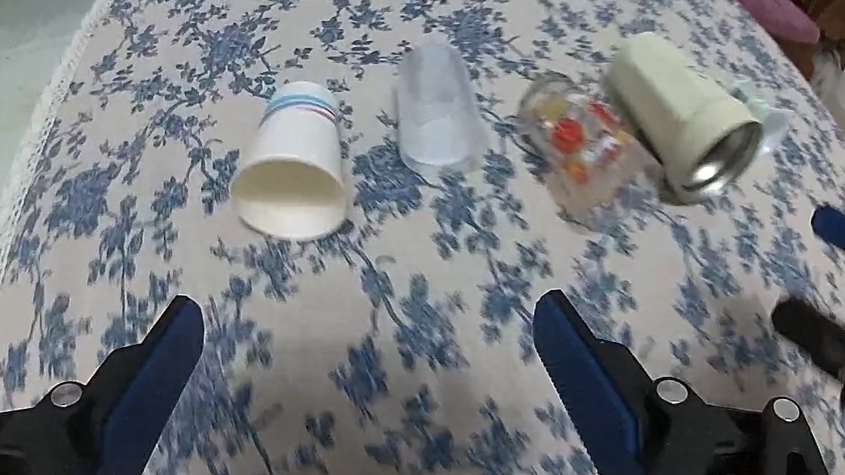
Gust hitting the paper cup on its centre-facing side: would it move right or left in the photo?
left

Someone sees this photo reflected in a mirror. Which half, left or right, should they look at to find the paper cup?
right

